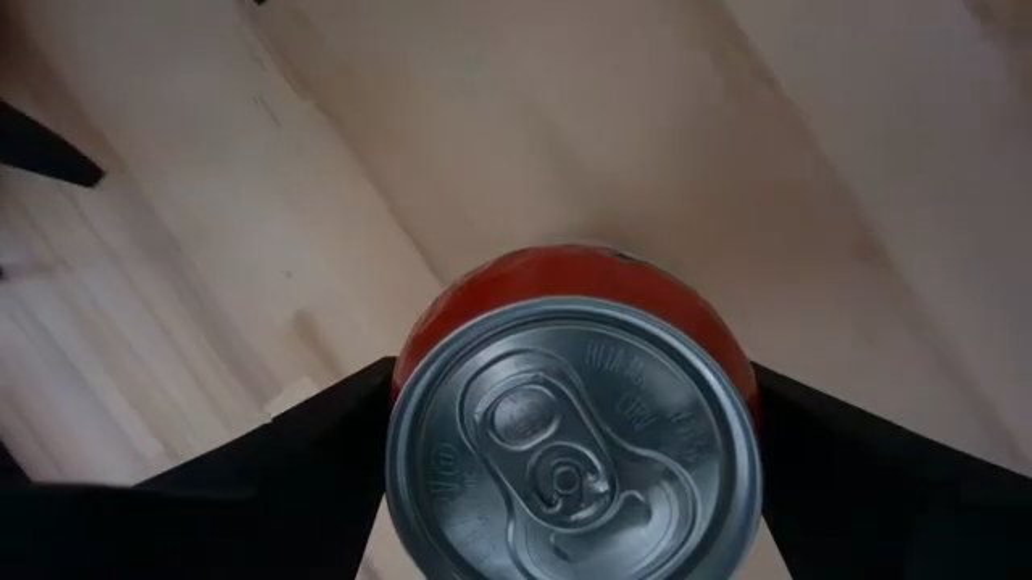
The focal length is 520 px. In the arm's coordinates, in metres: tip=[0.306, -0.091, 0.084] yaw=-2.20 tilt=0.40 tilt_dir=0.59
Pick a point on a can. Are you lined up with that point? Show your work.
Can: pixel (574, 453)
Where the gripper would land: (567, 385)
Offset right in the picture: about 0.009 m
Offset up in the picture: about 0.001 m
Picture right, in the arm's axes = (cos(yaw), sin(yaw)) = (cos(-2.20), sin(-2.20)) = (-0.589, -0.808)
Picture up, in the arm's axes = (-sin(yaw), cos(yaw)) = (0.808, -0.589)
Move = offset right * picture right + offset up * picture up = 0.009 * (-0.589, -0.808) + 0.001 * (0.808, -0.589) = (-0.004, -0.008) m
Goal = tip + move = (0.306, -0.091) + (-0.004, -0.008) = (0.302, -0.099) m
Distance to move = sqrt((-0.004)^2 + (-0.008)^2) = 0.009 m
Lined up (within 0.02 m)? 0.009 < 0.02, so yes
